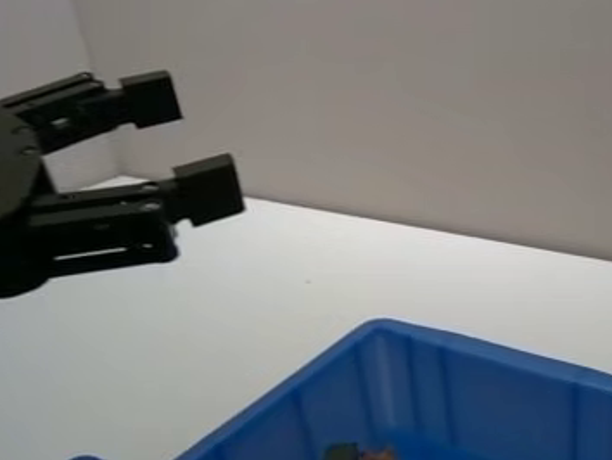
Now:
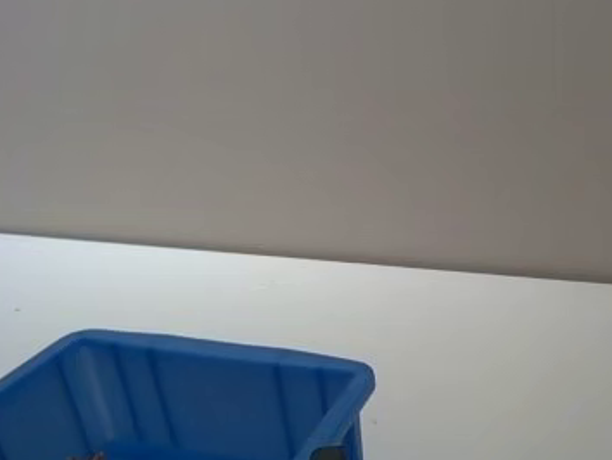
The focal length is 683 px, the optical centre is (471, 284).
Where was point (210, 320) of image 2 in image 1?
[480, 312]
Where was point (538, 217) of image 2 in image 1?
out of view
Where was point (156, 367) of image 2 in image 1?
[445, 365]
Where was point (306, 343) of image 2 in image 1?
[579, 349]
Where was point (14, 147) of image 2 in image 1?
[310, 128]
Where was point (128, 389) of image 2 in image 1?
[416, 384]
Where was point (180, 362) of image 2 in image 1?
[473, 365]
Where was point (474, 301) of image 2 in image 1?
out of view
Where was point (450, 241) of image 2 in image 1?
out of view
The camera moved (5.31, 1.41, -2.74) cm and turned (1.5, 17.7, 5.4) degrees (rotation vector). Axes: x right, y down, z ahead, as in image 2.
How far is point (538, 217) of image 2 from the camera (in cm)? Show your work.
Match in image 1: out of view, so can't triangulate
Depth ≈ 56.8 cm
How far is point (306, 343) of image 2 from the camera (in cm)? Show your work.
Match in image 1: (579, 349)
Lens distortion: small
With the camera's turn undone = (579, 349) rotated by (-1.5, -17.7, -5.4) degrees = (373, 367)
Parallax in x = 373 − 306 = 67 px
Pixels from centre = 373 − 471 = -98 px
Depth = (focal length × move right − pixels from centre × move ahead) / parallax = (683 × 5.31 − (-98) × (-2.74)) / 67 = (3626.73 − 268.52) / 67 = 3358.21 / 67 = 50.1 cm
